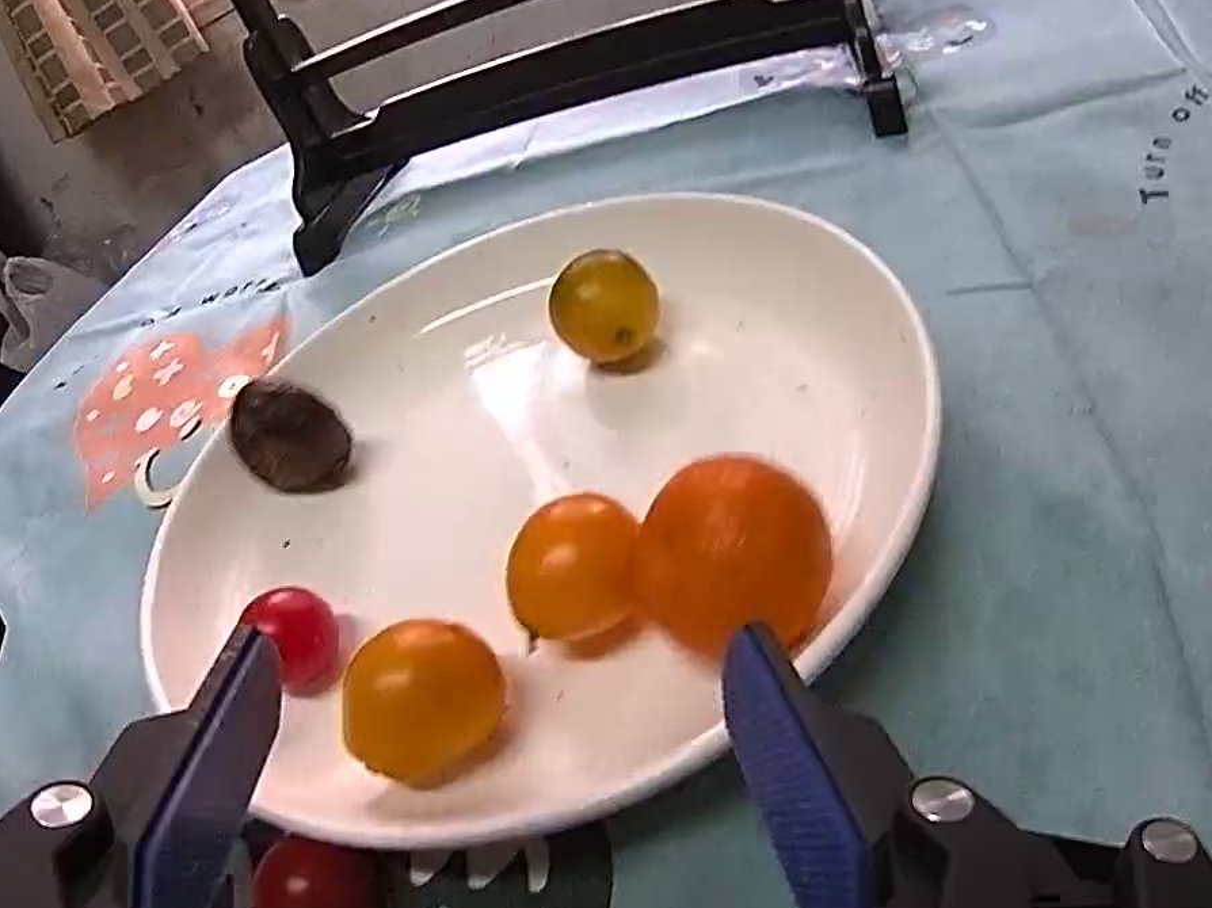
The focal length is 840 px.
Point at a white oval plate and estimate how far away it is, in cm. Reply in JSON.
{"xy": [792, 339], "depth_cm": 25.7}
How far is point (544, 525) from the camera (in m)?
0.201
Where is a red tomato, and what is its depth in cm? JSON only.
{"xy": [311, 889], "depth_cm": 16.7}
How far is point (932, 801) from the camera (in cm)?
7.2
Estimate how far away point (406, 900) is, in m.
0.180
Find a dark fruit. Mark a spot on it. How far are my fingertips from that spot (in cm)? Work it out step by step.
Where the fingertips would meet: pixel (514, 655), depth ~ 12.9 cm
Dark fruit: pixel (288, 437), depth ~ 29.9 cm
Forward = object depth - fingertip depth = 29.9 - 12.9 = 17.0 cm
Right of the fingertips ~ -8.2 cm
Down from the fingertips ~ -3.2 cm
Total distance = sqrt(forward**2 + right**2 + down**2) = sqrt(17.0**2 + (-8.2)**2 + (-3.2)**2) = 19.1 cm
